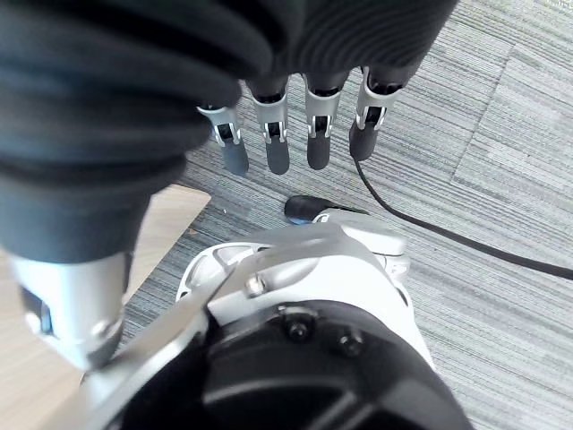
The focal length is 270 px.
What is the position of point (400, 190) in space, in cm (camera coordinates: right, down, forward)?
(25.9, -7.2, 57.4)

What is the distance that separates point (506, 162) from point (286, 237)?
0.659 meters

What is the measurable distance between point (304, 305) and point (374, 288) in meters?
0.023

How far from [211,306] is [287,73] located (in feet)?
0.224

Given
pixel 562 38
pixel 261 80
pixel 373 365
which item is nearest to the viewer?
pixel 373 365

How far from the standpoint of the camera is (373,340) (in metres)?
0.067

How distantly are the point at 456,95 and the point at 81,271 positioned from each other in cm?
70.0

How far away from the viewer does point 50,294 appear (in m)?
0.064

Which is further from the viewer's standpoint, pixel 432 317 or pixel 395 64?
pixel 432 317

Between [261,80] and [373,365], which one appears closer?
[373,365]

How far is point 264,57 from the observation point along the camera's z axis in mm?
58

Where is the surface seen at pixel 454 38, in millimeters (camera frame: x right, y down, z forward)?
(362, -381, 553)

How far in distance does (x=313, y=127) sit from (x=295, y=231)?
8.4cm

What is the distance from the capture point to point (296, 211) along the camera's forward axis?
577mm

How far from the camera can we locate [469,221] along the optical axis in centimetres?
56.5

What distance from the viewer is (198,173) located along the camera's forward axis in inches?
23.96

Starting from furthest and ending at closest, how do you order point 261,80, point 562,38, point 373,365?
point 562,38, point 261,80, point 373,365

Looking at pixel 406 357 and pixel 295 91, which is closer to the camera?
pixel 406 357

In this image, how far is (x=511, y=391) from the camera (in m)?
0.563

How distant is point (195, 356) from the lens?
65mm

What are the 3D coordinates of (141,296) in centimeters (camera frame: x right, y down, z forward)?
(-31.9, 17.0, 63.2)

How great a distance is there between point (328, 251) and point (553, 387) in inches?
32.04

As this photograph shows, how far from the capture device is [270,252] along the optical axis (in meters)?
0.094
